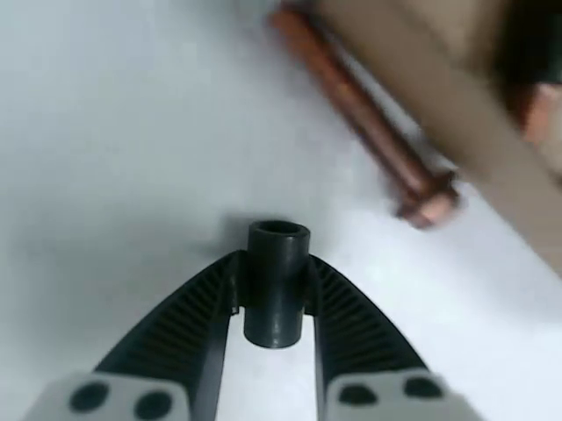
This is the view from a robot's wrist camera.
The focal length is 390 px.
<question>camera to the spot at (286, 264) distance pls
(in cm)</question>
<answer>12</answer>
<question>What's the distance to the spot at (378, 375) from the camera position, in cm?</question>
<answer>8</answer>
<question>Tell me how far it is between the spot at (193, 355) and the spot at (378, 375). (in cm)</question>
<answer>4</answer>
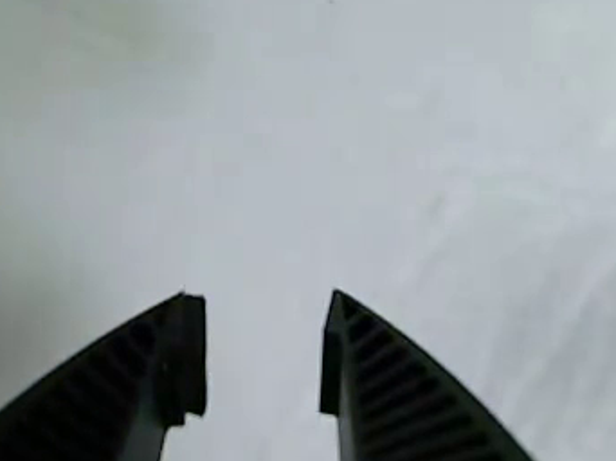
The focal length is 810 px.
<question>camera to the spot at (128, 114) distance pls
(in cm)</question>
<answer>19</answer>
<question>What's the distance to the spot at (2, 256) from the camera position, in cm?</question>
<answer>20</answer>
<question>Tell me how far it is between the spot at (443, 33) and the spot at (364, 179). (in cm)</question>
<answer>4</answer>
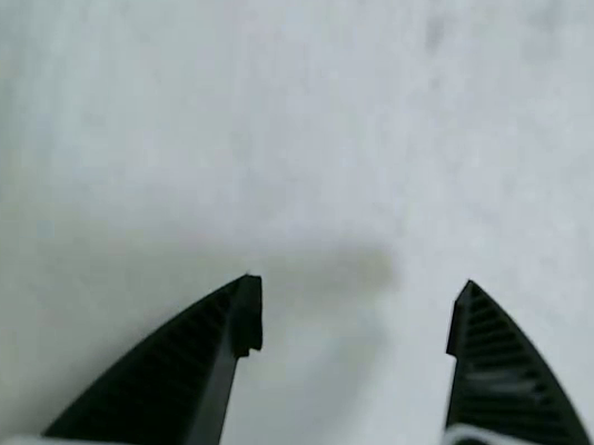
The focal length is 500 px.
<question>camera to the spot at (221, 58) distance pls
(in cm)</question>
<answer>15</answer>
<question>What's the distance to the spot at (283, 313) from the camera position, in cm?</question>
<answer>14</answer>
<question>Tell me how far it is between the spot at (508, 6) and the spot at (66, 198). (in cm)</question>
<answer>14</answer>
